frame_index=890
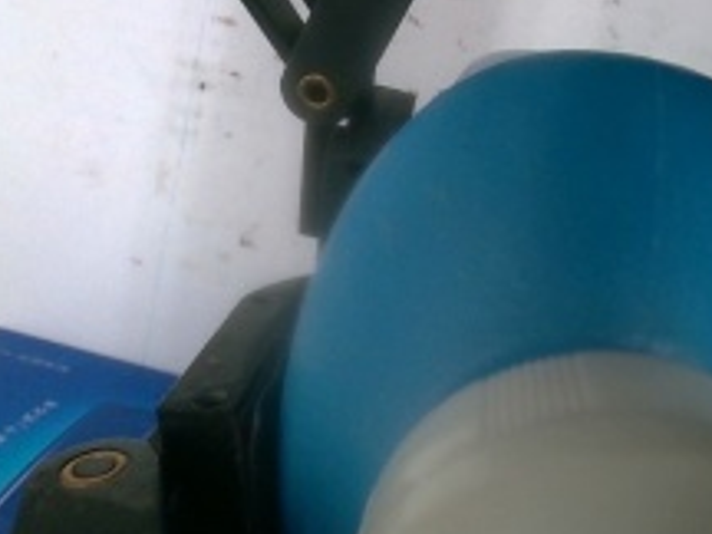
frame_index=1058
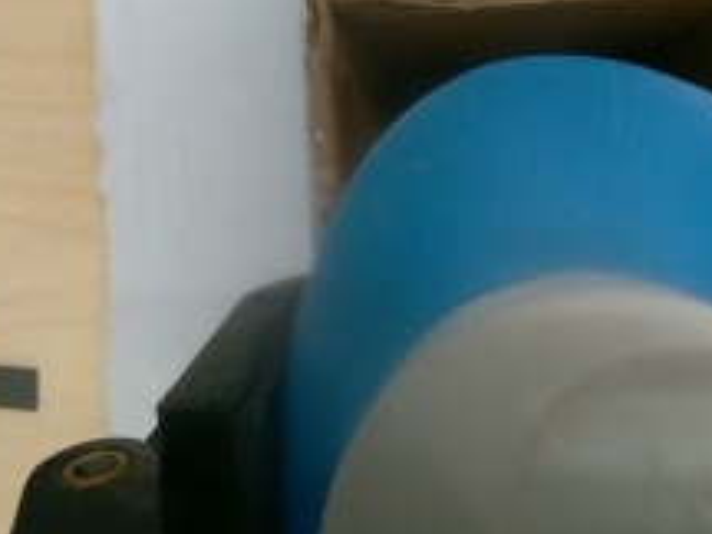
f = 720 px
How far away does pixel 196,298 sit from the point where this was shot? About 33.5 centimeters.
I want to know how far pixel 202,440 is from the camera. About 7.3 centimeters.
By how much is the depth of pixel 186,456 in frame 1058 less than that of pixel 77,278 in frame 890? 31.3 centimeters.
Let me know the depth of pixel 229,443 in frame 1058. About 7.2 centimeters.
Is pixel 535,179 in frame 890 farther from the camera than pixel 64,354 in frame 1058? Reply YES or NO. NO.
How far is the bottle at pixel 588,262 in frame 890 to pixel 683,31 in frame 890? About 29.0 centimeters.
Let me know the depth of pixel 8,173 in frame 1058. About 35.6 centimeters.
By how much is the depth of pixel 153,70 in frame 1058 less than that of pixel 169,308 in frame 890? 5.5 centimeters.
